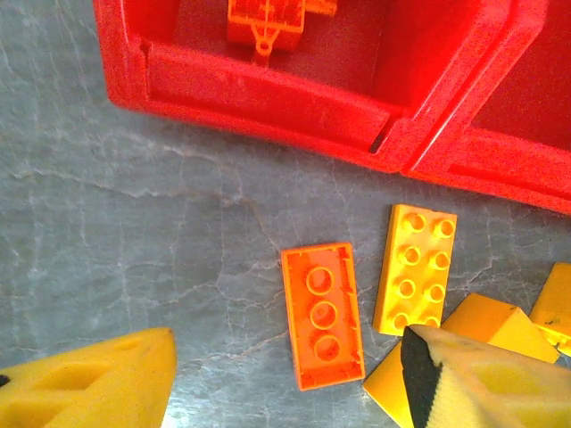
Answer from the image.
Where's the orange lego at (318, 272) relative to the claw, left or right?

Right

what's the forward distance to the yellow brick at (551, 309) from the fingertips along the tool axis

0.076 metres

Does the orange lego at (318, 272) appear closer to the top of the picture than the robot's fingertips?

Yes

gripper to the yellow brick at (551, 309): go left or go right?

Right

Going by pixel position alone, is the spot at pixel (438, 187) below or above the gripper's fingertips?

Above

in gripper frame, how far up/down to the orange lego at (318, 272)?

Down by 0.022 metres

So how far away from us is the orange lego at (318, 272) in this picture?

0.161 metres

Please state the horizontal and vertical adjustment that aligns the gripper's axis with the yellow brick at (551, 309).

Right by 0.140 metres and down by 0.053 metres

